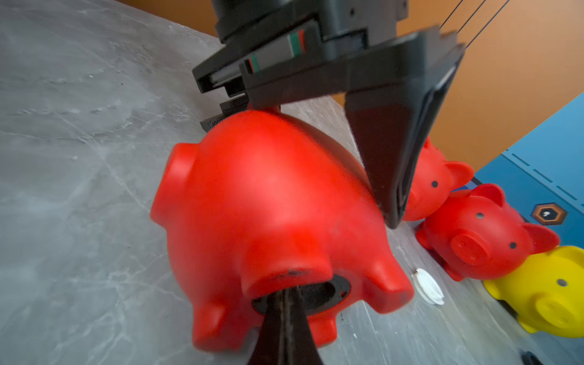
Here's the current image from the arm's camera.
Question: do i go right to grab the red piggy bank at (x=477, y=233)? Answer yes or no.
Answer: Yes

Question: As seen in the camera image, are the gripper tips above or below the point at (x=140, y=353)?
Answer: Above

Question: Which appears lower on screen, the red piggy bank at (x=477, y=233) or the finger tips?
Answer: The finger tips

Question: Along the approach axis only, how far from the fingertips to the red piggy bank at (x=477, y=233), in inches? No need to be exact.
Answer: 5 inches

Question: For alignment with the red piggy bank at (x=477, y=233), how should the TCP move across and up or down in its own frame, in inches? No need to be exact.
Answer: Right by 9 inches / down by 3 inches

